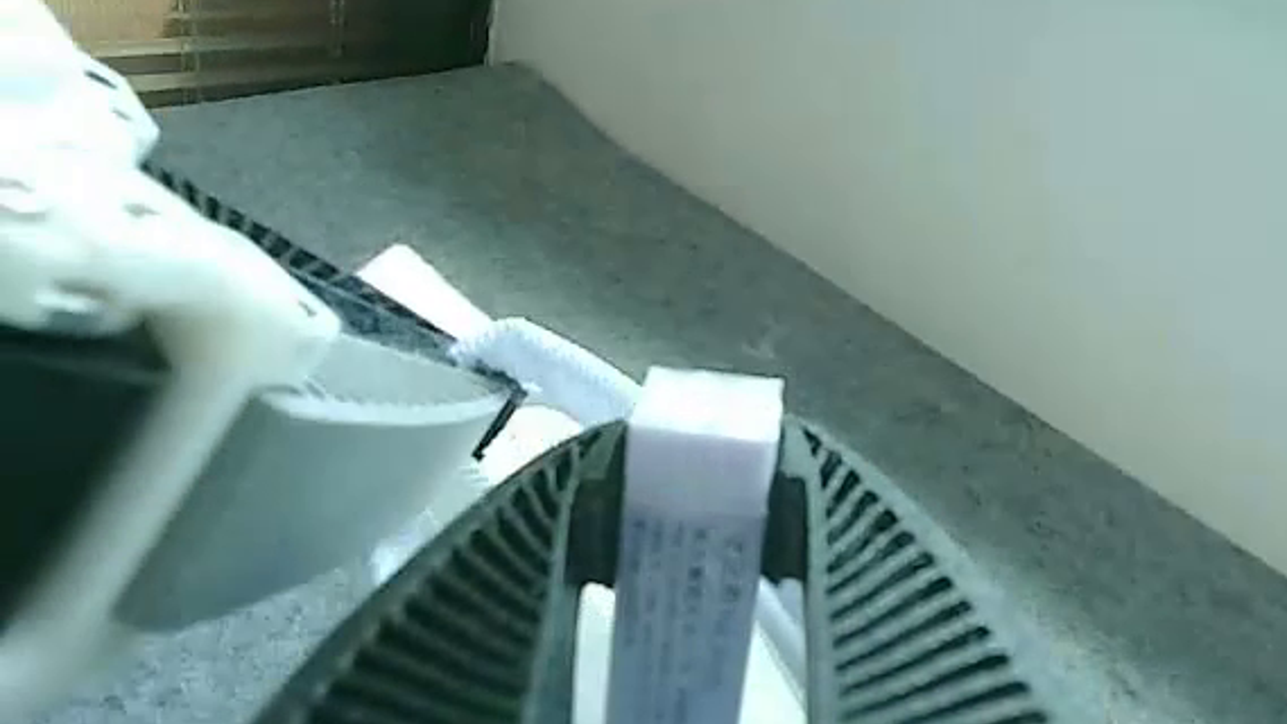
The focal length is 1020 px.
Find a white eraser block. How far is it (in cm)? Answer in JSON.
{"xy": [681, 584], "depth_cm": 12.0}
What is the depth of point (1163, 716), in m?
0.354
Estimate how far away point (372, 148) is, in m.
0.583
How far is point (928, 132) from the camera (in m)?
0.495
